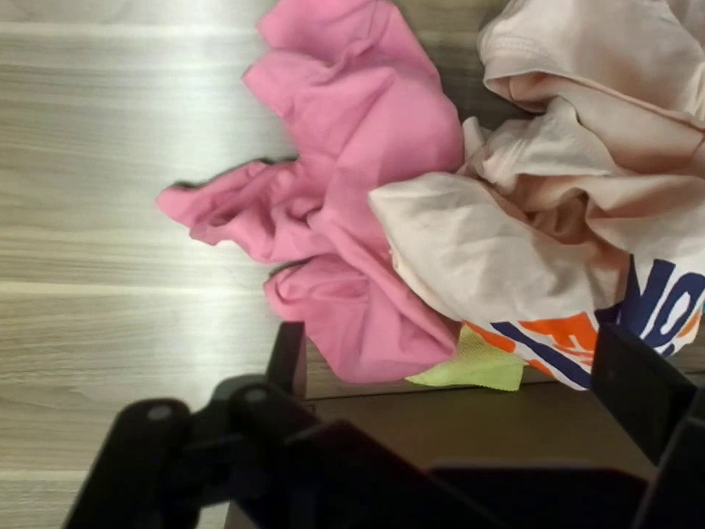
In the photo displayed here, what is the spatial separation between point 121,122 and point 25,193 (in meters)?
0.085

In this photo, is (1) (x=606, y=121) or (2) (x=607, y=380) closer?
(2) (x=607, y=380)

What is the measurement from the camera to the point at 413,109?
293mm

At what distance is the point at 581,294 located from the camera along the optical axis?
0.254 metres

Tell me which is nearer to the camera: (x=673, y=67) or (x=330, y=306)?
(x=673, y=67)

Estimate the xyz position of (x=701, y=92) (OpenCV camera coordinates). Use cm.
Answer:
(19.4, -9.5, 30.1)

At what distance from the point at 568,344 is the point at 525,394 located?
0.166 m

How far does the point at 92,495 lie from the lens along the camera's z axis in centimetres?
8.5

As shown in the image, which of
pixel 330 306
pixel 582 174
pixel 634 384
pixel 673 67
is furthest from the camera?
pixel 330 306

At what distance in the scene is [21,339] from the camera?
0.400 meters

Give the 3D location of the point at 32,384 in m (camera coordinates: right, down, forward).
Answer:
(-0.246, 0.092, 0.412)

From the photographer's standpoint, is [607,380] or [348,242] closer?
[607,380]

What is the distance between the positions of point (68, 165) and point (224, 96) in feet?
0.381

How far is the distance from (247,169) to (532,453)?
0.867ft

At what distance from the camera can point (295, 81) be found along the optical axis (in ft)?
0.943

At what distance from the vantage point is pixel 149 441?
0.098 meters

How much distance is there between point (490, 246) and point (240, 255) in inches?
7.51

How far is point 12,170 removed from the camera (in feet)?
1.183

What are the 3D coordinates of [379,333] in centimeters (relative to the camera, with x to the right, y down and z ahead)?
(1.6, 4.2, 32.4)

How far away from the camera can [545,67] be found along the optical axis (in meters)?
0.302

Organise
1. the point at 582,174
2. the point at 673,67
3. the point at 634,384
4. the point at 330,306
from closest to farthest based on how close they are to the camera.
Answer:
1. the point at 634,384
2. the point at 582,174
3. the point at 673,67
4. the point at 330,306

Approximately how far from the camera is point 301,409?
110 millimetres

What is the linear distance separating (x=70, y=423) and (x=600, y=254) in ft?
1.318
